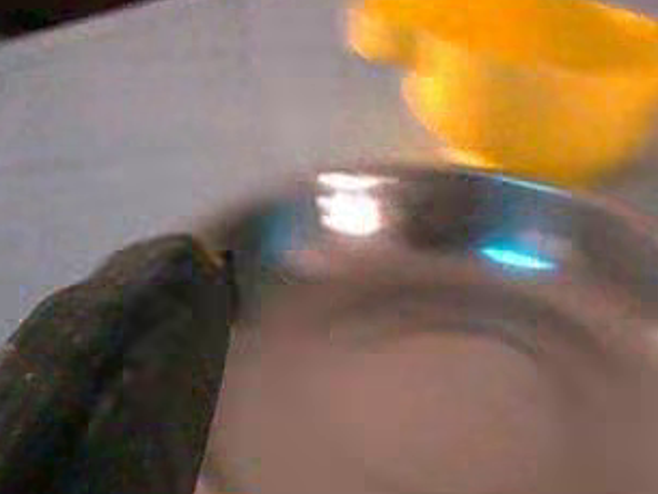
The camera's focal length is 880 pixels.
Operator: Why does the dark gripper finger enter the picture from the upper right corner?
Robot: It enters from the lower left.
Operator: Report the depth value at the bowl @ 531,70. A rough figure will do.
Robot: The depth of the bowl @ 531,70 is 29 centimetres.
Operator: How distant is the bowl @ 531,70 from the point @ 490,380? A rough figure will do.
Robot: Measured in 3D, the distance from the point @ 490,380 to the bowl @ 531,70 is 12 centimetres.
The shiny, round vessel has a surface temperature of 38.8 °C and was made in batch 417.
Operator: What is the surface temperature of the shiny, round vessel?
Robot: 38.8 °C
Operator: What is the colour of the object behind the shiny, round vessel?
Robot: It is yellow-orange.
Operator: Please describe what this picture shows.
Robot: The picture is a blurry close-up of a shiny, round metal vessel on a pale grey surface, with a yellow-orange object behind it and a dark gripper finger beside it.
